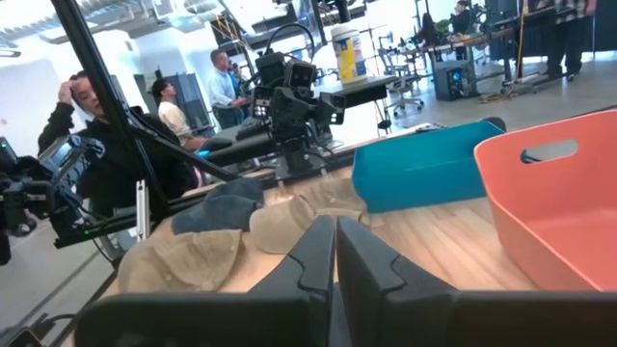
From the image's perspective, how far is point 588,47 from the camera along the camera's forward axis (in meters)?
2.98

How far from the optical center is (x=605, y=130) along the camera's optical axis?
1.088 feet

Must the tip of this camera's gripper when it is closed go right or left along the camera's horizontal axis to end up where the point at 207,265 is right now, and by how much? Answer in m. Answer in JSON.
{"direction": "left", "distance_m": 0.155}

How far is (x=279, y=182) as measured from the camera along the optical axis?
75.5cm

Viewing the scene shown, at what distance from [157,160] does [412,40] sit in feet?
12.11

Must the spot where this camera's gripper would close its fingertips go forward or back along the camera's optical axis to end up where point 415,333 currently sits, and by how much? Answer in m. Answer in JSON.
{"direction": "back", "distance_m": 0.061}

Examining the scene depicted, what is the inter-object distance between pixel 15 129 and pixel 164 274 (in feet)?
10.61

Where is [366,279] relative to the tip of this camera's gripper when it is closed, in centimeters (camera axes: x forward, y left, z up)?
(-3.9, -0.3, -0.5)

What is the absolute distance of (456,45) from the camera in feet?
10.80

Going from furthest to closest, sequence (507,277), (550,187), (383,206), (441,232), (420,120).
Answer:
(420,120) > (383,206) > (441,232) > (550,187) > (507,277)

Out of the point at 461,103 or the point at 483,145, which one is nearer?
the point at 483,145

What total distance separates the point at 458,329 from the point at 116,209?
3.270 feet

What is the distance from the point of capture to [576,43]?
2825 mm

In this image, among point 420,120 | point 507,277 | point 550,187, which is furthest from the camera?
point 420,120

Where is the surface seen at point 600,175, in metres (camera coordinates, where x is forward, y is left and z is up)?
(0.341, -0.323, -0.001)

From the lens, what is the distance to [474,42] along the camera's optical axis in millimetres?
3177

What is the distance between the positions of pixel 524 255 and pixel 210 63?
4048 millimetres

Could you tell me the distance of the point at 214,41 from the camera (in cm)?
377.0

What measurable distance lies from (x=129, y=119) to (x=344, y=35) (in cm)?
70.0

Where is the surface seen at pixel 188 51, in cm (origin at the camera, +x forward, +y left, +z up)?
(377.5, 143.2, 149.8)

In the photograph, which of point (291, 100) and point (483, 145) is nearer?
point (483, 145)

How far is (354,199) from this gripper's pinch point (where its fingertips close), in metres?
0.40

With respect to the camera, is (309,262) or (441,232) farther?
(441,232)

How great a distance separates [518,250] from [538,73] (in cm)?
349.2

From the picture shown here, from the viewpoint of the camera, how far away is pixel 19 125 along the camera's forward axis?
267.4 centimetres

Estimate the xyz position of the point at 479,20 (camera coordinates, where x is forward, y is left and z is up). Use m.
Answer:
(3.146, -1.762, 1.567)

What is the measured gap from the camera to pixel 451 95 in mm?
3381
